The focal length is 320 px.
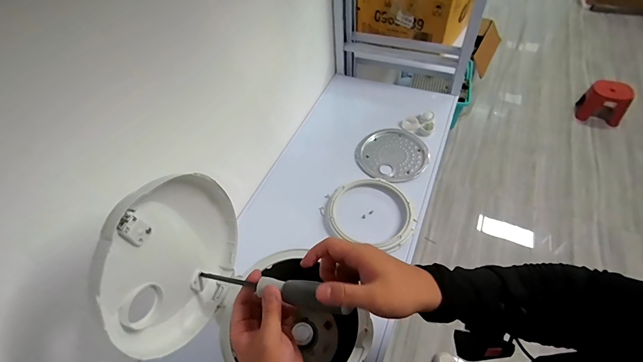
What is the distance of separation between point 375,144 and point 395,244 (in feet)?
1.024

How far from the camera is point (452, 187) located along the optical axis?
6.356 feet

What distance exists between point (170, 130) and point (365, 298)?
530mm

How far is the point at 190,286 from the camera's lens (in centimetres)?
42.5

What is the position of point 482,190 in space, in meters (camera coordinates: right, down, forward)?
(0.997, 0.060, 1.994)

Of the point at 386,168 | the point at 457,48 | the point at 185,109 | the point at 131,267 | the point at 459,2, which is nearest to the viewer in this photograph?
the point at 131,267

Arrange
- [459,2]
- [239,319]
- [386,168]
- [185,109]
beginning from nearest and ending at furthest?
[239,319] < [185,109] < [386,168] < [459,2]

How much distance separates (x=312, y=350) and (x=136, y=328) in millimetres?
267

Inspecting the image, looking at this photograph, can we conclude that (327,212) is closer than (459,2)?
Yes

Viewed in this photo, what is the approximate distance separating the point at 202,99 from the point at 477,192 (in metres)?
1.798

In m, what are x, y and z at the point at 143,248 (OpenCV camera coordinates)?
(-0.194, 0.073, 0.351)

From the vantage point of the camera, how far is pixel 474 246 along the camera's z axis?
74.07 inches

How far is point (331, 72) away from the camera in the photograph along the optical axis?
3.572ft

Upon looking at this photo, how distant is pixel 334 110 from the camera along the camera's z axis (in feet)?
3.607

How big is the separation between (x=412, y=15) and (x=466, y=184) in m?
1.225

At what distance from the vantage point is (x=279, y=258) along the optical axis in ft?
1.671

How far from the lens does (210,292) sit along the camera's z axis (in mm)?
461

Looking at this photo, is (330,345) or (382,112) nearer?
(330,345)

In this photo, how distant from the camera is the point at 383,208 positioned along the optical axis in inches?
30.21

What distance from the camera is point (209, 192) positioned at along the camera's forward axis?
442mm

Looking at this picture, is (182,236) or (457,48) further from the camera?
(457,48)

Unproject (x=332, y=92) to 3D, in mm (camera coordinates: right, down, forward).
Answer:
(36, -298, 1096)
